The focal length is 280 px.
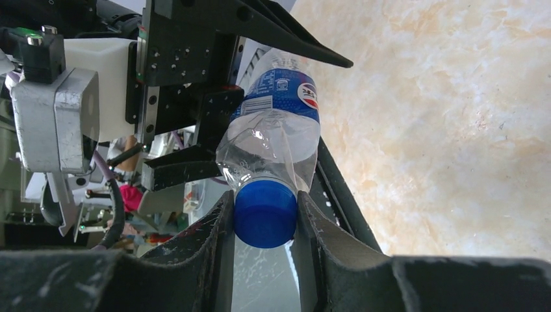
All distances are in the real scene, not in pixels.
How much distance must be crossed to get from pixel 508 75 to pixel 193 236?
310 mm

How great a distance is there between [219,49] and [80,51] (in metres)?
0.086

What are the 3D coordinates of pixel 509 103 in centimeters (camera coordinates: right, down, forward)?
(21.1, -4.9, 25.0)

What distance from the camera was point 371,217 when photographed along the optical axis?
13.96 inches

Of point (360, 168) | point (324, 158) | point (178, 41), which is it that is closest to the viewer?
point (178, 41)

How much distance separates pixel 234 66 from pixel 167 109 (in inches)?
2.32

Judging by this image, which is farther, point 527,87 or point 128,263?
point 527,87

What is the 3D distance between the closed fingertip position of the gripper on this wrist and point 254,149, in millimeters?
33

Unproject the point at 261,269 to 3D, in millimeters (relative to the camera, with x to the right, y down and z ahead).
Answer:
(-27, 211, 530)

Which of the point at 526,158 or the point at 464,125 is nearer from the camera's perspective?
the point at 526,158

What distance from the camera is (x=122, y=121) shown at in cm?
17.2

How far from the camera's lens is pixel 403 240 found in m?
0.312

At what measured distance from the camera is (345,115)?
42.9cm

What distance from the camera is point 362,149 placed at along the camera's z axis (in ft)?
1.274

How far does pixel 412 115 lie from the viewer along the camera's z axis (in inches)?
13.04

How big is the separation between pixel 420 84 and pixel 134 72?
30.6cm

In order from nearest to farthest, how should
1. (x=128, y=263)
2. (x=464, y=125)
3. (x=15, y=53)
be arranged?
1. (x=128, y=263)
2. (x=15, y=53)
3. (x=464, y=125)

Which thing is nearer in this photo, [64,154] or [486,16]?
[64,154]

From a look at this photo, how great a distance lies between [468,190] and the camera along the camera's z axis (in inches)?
10.48

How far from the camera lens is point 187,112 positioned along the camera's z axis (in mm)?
207

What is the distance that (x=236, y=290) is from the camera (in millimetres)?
67

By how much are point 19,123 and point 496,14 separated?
0.381 metres

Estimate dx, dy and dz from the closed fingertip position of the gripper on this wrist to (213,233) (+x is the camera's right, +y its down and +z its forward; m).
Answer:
(-0.016, 0.004, -0.058)

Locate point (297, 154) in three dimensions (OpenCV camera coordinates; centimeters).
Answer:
(1.3, -0.2, 17.0)

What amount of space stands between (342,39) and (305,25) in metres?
0.141

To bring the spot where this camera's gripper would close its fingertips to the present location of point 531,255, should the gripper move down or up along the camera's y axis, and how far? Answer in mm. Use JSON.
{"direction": "down", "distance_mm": 56}

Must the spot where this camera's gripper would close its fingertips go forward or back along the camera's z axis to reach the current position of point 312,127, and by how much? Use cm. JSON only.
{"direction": "forward", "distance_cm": 4.2}
